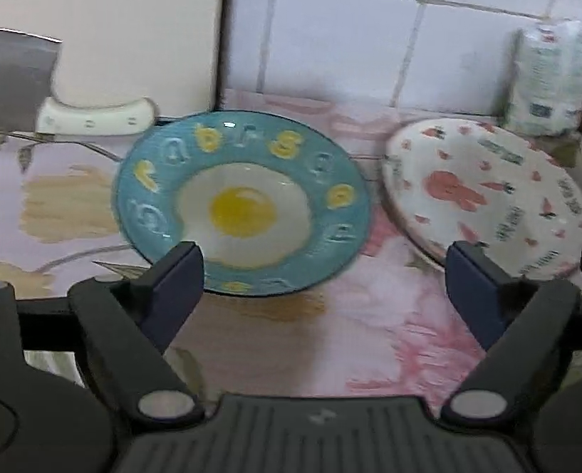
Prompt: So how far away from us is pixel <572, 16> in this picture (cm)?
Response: Looks like 47.8 cm.

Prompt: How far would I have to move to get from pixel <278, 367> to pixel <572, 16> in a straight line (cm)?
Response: roughly 45.8 cm

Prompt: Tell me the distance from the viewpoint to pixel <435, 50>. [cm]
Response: Estimated at 52.4 cm.

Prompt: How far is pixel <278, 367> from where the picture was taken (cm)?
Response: Approximately 35.1 cm.

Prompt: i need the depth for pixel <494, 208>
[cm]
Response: Looks like 45.6 cm.

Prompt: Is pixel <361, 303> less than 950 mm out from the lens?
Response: Yes

